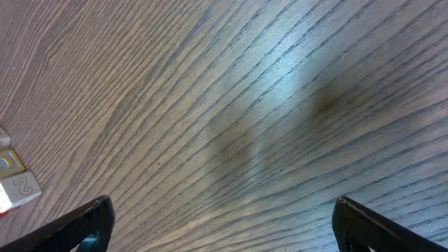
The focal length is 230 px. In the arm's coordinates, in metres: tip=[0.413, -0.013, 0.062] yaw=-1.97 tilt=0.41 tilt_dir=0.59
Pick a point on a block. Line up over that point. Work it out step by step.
Block: at (21, 189)
Going straight down, the gripper lands at: (256, 156)
Offset right in the picture: about -0.259 m
Offset up in the picture: about -0.067 m
Picture right, in the arm's axes = (cos(yaw), sin(yaw)) = (cos(-1.97), sin(-1.97)) = (-0.389, -0.921)
Picture up, in the arm's axes = (-sin(yaw), cos(yaw)) = (0.921, -0.389)
Move = offset right * picture right + offset up * picture up = -0.259 * (-0.389, -0.921) + (-0.067) * (0.921, -0.389) = (0.039, 0.265) m
Goal = tip + move = (0.413, -0.013) + (0.039, 0.265) = (0.452, 0.252) m
Length of the move = sqrt(0.039^2 + 0.265^2) = 0.268 m
Lined up before moving (within 0.02 m)? 0.268 >= 0.02, so no
